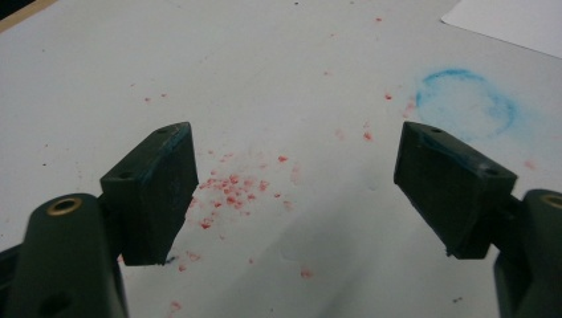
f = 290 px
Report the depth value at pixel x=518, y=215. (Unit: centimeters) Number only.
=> 7.0
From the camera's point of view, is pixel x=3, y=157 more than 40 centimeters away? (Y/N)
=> N
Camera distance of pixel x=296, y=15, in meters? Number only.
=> 0.216
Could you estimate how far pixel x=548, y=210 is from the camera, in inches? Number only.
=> 2.6
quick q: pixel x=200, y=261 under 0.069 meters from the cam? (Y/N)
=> N
